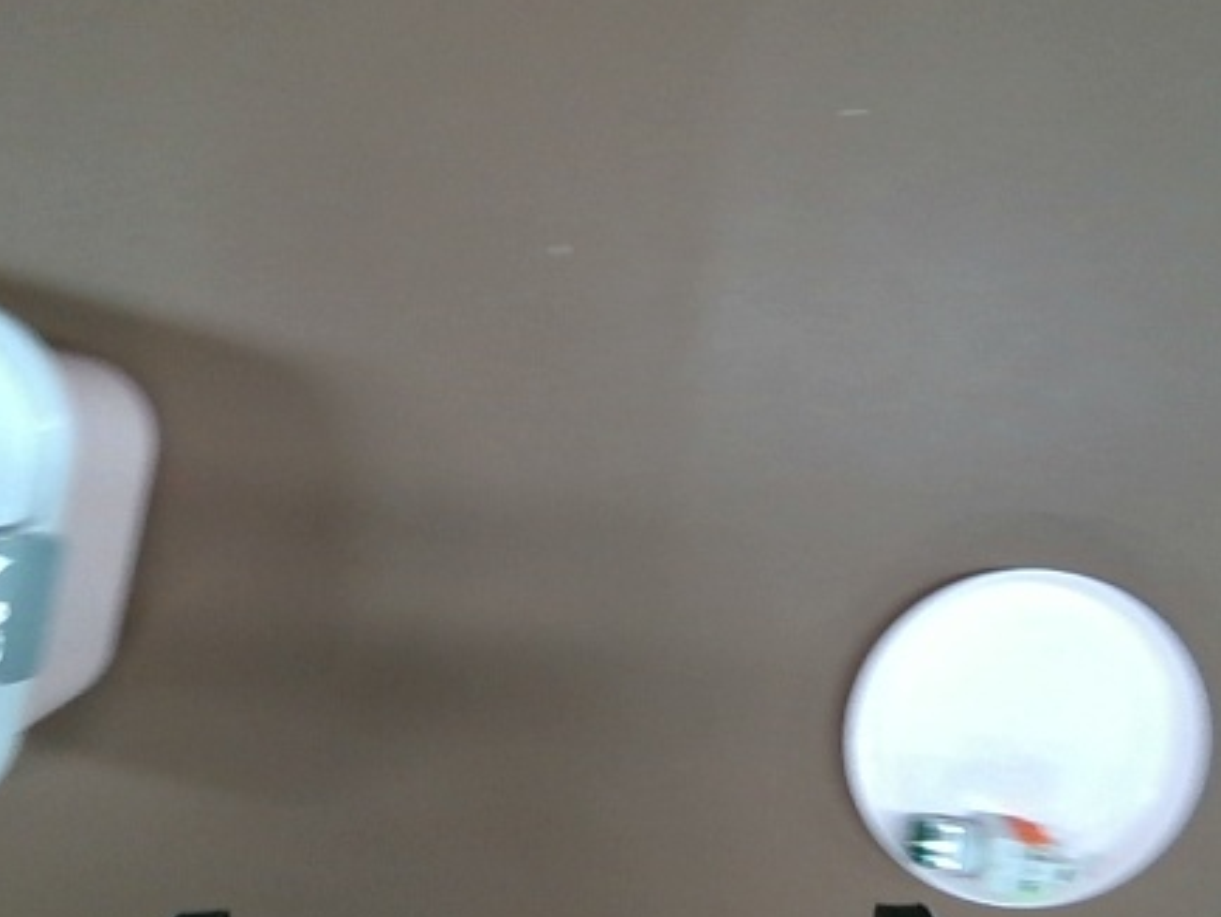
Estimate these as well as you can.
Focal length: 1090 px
- How far does the camera sit from the white plate @ [1028, 696]? In m, please.
- The depth of the white plate @ [1028, 696] is 0.586 meters.
- Planning a pinch grasp on the white plate @ [1028, 696]: how wide is it? In m, please.
- From the image, the width of the white plate @ [1028, 696] is estimated at 0.190 meters.
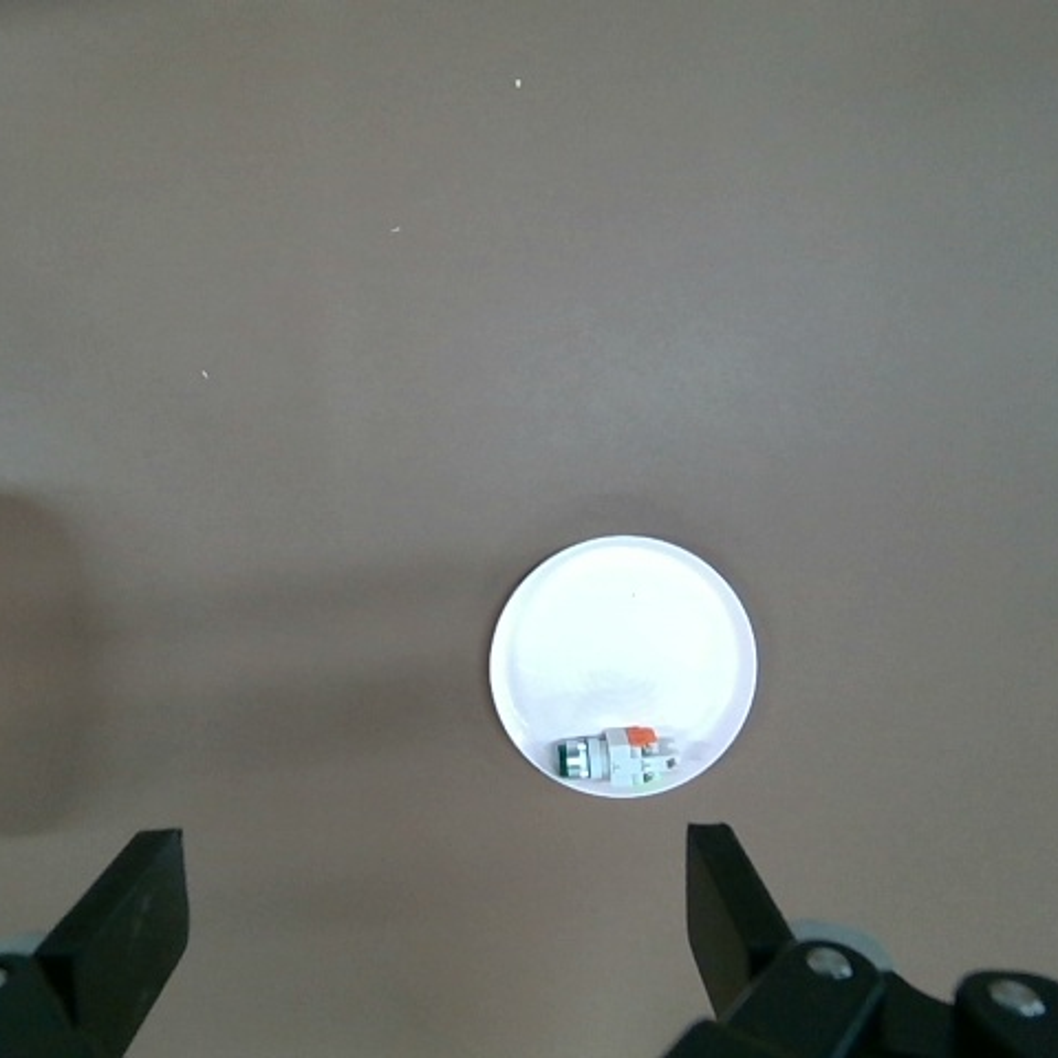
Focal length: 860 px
- How far does the camera sit from the white plate? In m, please.
- The depth of the white plate is 0.603 meters.
